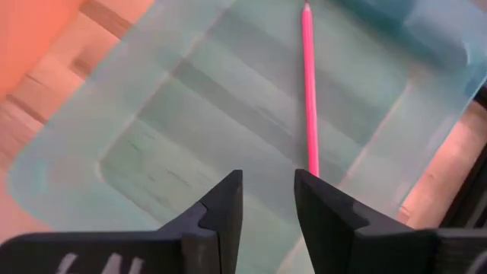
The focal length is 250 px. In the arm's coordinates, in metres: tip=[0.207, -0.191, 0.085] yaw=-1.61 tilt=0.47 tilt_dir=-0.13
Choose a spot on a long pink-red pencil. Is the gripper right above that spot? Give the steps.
Long pink-red pencil: at (309, 87)
Where the gripper would land: (255, 171)
Offset right in the image ≈ 0.044 m
Offset up in the image ≈ 0.073 m
Image right, in the arm's axes = (cos(yaw), sin(yaw)) = (cos(-1.61), sin(-1.61)) = (-0.039, -0.999)
Image up, in the arm's axes = (-sin(yaw), cos(yaw)) = (0.999, -0.039)
Move = offset right · image right + offset up · image up = 0.044 · (-0.039, -0.999) + 0.073 · (0.999, -0.039) = (0.071, -0.047) m
Goal = tip + move = (0.207, -0.191) + (0.071, -0.047) = (0.278, -0.238) m
Distance to move = √(0.071² + (-0.047)²) = 0.085 m
Lined up (within 0.02 m)? 0.085 ≥ 0.02, so no
